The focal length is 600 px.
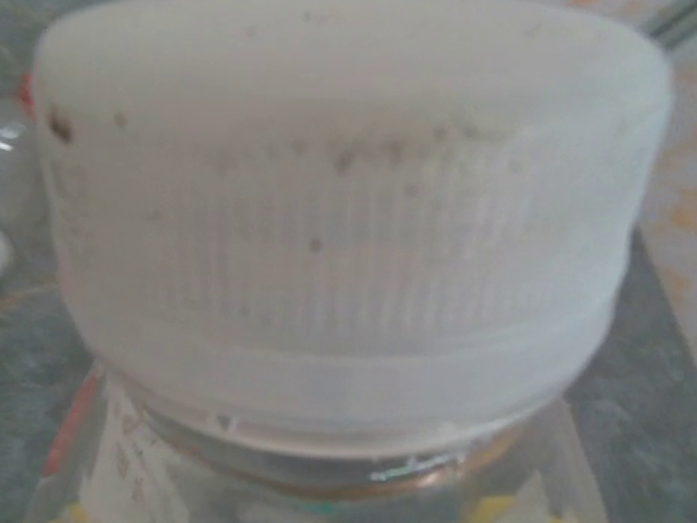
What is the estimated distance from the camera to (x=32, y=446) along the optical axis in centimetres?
27.4

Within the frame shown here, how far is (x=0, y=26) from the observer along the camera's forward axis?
0.356 m

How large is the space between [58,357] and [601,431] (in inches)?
17.22

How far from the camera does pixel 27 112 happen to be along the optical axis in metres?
0.304

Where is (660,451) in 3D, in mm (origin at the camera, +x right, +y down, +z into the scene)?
(280, 172, 550)

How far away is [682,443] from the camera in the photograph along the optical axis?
0.573 metres

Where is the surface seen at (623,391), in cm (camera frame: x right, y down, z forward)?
(24.9, 11.9, 55.6)

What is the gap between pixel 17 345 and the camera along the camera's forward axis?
289 millimetres

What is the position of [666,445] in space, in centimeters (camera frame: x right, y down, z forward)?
(29.0, 16.9, 55.9)

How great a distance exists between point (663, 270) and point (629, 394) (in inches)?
8.94

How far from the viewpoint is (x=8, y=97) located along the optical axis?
34.0cm

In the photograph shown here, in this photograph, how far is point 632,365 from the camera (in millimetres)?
580

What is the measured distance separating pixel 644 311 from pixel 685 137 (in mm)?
221

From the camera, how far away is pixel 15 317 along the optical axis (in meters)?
0.294

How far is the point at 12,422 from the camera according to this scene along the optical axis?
0.897ft
